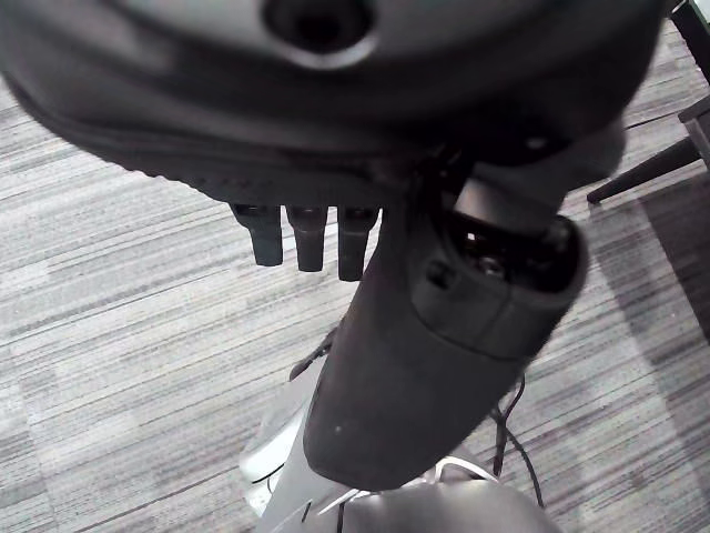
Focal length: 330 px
Question: What distance is the point at (515, 327) from the camera at, in millimetres?
Answer: Roughly 65 mm

Question: distance from camera to the point at (687, 92), in millimetres?
Answer: Roughly 761 mm

Question: Tell me the distance between the camera and the point at (40, 284). Report lengths in millimetres.
Answer: Roughly 569 mm

Question: what depth is the point at (584, 428) at
Report lengths in millimetres.
Answer: Roughly 606 mm

